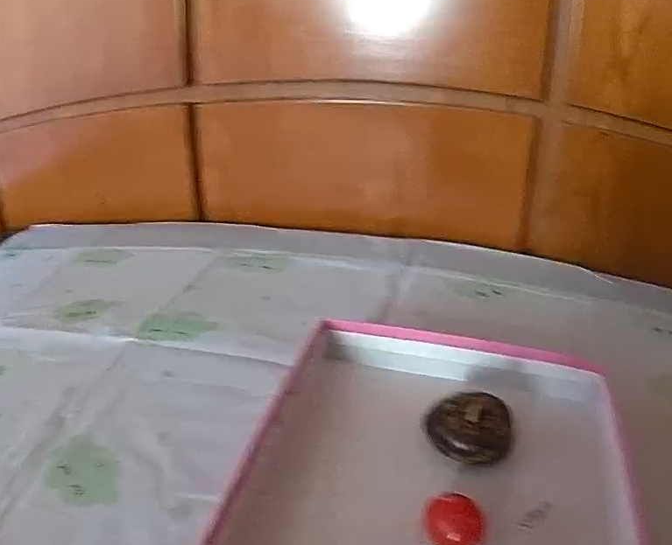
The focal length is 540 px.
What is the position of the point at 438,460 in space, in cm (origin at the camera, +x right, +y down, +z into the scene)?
(5.5, 10.0, 27.2)

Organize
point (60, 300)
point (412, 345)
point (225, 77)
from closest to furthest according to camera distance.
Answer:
point (412, 345)
point (60, 300)
point (225, 77)

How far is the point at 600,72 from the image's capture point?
17.87 inches

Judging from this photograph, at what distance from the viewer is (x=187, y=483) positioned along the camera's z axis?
0.866 feet

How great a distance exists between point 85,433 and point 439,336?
235 mm

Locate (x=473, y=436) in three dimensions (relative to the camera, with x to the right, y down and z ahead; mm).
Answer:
(71, 84, 261)

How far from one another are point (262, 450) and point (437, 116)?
1.288ft

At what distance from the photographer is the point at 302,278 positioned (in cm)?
47.6

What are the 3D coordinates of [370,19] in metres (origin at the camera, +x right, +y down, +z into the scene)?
(0.028, -0.259, 0.500)

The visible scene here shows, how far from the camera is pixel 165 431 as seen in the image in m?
0.303

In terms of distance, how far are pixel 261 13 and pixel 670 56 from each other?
40.5cm

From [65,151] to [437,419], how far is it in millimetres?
623

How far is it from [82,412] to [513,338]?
1.034 ft

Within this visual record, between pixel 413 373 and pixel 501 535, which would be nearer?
pixel 501 535

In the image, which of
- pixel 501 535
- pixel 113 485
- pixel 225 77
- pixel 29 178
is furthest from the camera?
pixel 29 178

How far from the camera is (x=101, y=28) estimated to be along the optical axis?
57.0 cm

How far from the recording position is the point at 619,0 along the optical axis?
416mm

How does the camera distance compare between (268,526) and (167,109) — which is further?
(167,109)

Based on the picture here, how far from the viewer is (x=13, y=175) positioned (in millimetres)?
696

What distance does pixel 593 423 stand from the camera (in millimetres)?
296

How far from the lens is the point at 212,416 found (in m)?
0.314

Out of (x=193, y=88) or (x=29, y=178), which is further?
(x=29, y=178)

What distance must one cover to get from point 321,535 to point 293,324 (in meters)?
0.198
